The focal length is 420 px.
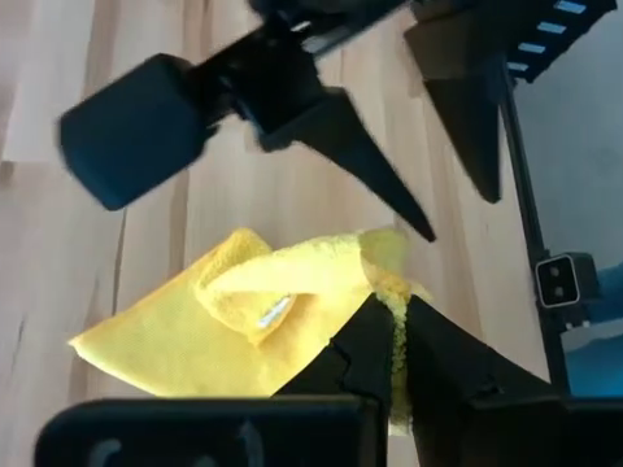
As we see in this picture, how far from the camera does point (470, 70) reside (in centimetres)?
13.2

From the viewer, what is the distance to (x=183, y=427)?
0.036m

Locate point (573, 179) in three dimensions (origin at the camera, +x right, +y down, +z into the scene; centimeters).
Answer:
(99.5, -20.6, 150.0)

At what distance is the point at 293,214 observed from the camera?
36.1 cm

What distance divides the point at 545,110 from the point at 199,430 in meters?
1.872

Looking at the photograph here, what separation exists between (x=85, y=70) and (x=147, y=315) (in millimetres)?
215

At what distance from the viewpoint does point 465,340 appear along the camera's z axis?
2.91 inches

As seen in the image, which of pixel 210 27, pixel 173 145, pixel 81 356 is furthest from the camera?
pixel 210 27

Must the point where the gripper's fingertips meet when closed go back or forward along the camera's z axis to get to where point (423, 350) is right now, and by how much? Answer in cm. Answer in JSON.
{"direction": "back", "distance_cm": 3.3}

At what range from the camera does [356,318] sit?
8.7 cm

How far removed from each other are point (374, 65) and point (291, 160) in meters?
0.145

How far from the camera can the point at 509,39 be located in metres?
0.126

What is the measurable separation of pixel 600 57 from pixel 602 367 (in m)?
1.586

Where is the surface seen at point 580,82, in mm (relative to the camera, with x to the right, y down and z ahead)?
(1139, -642, 1662)

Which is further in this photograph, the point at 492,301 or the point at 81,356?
the point at 492,301

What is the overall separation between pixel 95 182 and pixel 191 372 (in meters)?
0.212

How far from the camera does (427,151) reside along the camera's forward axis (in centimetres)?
40.8

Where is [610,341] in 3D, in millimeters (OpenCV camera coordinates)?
(620, 225, 804)

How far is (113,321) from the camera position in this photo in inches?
12.08

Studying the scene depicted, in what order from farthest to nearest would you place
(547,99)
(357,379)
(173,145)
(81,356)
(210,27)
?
1. (547,99)
2. (210,27)
3. (81,356)
4. (173,145)
5. (357,379)

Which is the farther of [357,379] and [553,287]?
[553,287]

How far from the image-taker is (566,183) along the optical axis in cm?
148.6

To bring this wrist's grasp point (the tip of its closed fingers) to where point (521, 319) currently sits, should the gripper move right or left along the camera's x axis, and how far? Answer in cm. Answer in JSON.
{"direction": "right", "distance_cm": 17.4}

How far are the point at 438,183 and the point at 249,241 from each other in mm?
189

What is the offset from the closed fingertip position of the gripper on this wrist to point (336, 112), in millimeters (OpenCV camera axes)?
(-14, -56, 17)

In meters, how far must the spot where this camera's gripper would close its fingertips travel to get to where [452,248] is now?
0.294
